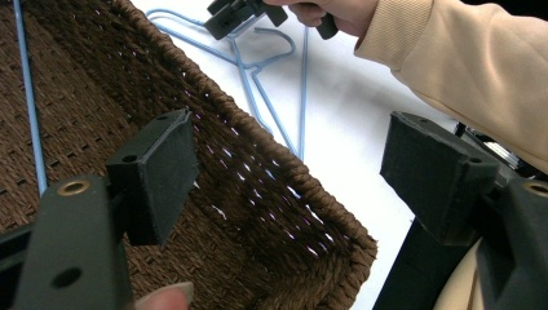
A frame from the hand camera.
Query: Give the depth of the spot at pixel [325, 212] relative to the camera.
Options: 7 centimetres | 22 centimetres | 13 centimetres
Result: 13 centimetres
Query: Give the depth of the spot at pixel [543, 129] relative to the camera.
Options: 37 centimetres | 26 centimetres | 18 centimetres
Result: 26 centimetres
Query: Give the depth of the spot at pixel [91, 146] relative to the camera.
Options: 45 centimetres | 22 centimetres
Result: 22 centimetres
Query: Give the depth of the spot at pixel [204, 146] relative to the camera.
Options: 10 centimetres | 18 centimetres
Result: 18 centimetres
